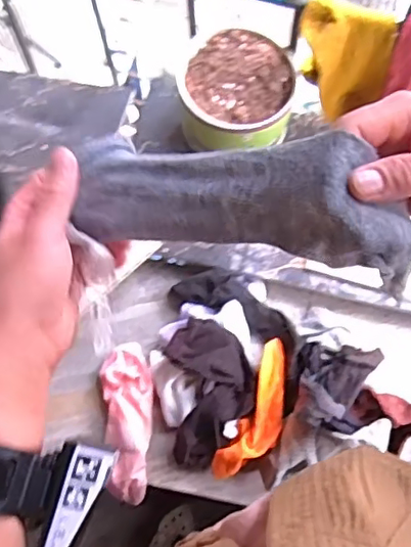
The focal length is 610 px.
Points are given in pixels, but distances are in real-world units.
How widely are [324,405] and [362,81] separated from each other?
33.9 centimetres

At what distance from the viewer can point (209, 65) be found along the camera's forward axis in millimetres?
662

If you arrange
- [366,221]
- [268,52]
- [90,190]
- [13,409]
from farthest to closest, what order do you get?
[268,52] > [90,190] > [13,409] > [366,221]

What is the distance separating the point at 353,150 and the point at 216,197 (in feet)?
0.26

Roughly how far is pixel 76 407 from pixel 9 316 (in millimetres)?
345

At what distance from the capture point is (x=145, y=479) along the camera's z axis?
25.23 inches

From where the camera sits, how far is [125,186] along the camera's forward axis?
14.76 inches

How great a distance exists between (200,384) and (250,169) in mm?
364

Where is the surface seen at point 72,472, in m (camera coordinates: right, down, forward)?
(-0.076, 0.114, 0.355)

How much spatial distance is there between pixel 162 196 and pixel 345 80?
36.4 cm

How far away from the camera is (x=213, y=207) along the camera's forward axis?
337 mm

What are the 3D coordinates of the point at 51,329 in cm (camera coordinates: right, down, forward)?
(-9.1, 3.3, 36.9)

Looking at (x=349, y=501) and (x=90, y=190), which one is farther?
(x=90, y=190)

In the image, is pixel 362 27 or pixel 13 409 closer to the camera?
pixel 13 409

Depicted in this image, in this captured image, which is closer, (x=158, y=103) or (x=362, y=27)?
(x=362, y=27)

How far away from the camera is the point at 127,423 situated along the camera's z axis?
63.8cm

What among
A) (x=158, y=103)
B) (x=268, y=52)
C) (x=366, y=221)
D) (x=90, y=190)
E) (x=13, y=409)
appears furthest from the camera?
(x=158, y=103)

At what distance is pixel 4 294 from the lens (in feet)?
1.16

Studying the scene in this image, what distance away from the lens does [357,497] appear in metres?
0.32

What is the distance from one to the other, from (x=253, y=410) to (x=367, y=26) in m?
0.40

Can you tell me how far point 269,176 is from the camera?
0.32 metres

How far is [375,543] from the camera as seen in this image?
0.29 meters

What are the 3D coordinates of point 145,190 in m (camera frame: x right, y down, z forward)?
(-0.035, -0.049, 0.365)
